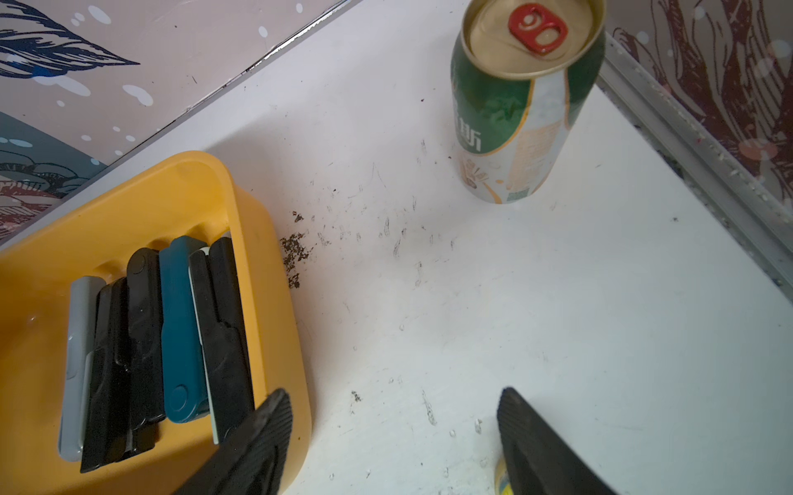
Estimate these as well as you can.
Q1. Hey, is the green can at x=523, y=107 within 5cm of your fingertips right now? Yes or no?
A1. No.

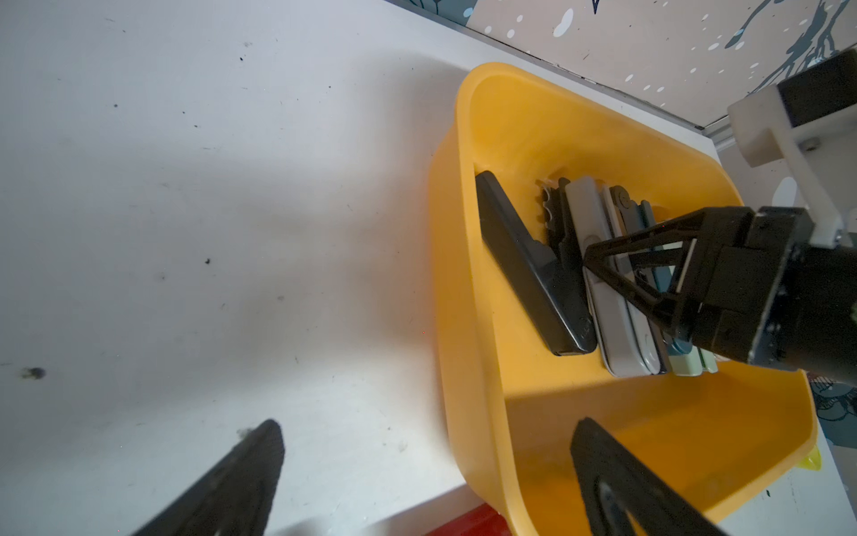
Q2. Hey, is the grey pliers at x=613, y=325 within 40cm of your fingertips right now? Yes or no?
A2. Yes.

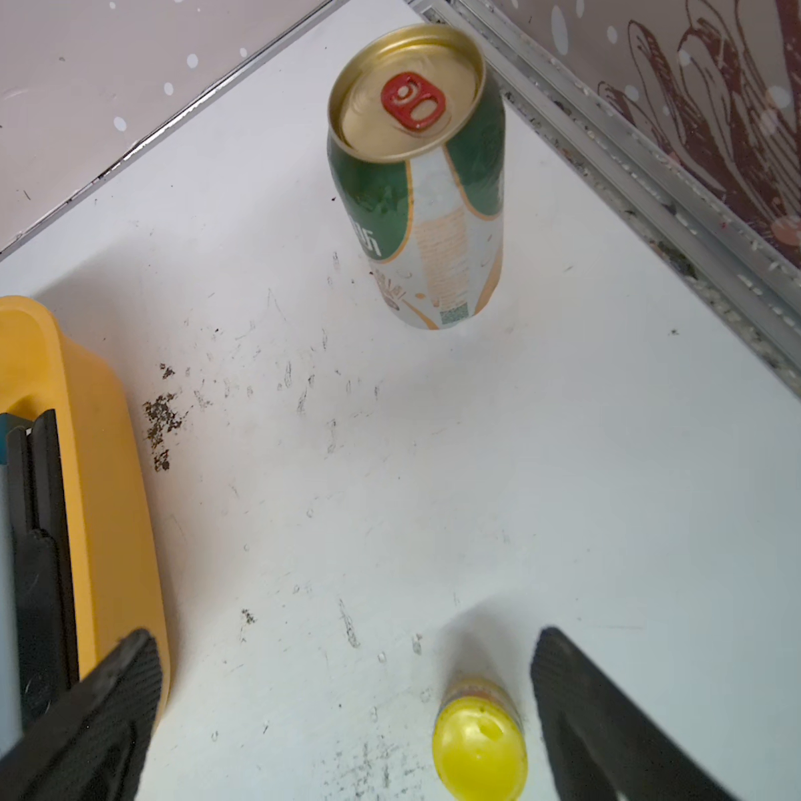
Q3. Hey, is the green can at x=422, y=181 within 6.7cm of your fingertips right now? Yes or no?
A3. No.

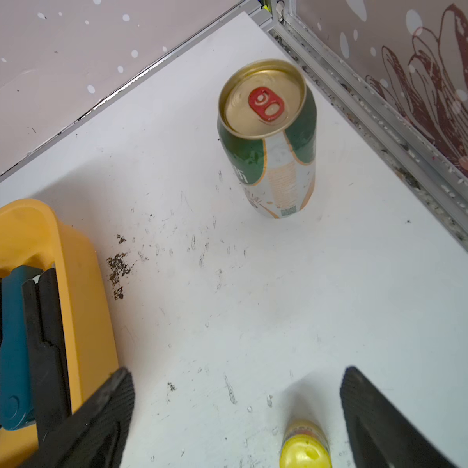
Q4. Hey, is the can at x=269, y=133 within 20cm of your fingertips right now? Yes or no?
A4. Yes.

